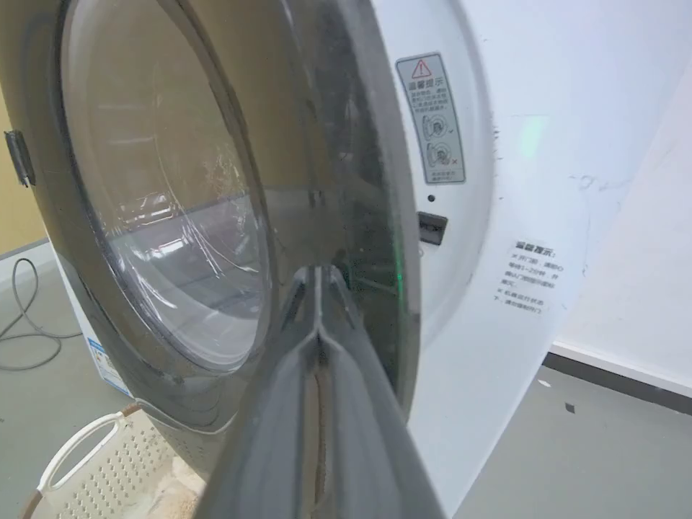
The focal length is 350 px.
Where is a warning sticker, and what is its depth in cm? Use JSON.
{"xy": [431, 118], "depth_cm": 22.3}
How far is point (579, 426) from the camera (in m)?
0.67
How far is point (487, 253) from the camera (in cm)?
22.8
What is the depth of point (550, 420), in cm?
67.8
